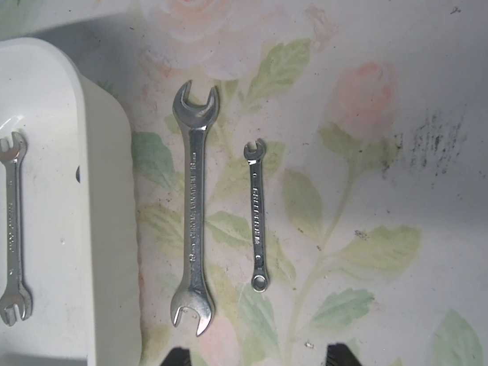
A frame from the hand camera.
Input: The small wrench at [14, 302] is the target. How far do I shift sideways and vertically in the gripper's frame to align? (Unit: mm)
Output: left 200, down 108
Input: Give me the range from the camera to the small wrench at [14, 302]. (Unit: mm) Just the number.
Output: 253
